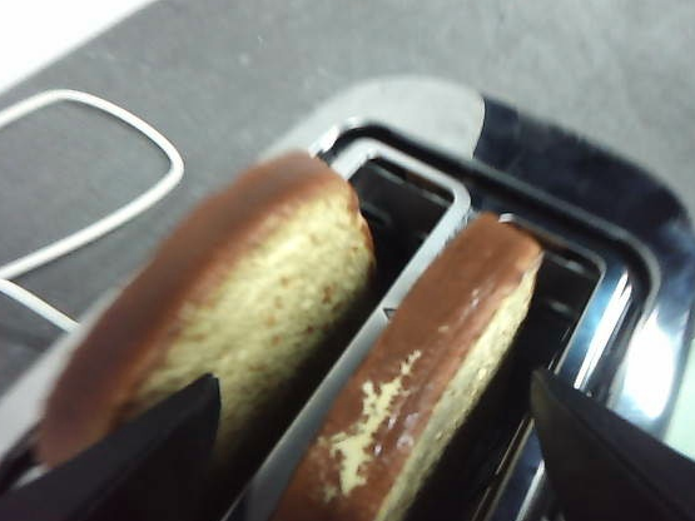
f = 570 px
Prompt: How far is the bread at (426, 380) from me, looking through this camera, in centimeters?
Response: 11.6

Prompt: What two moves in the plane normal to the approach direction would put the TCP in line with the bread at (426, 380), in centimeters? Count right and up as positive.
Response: [0.9, 0.5]

